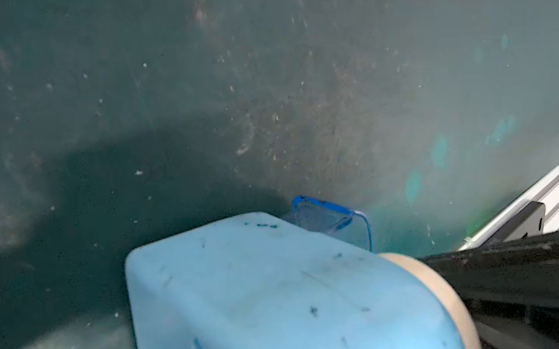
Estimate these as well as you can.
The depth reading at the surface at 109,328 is 125 millimeters.
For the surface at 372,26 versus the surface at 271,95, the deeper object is the surface at 372,26.
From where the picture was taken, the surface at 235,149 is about 146 millimeters away.
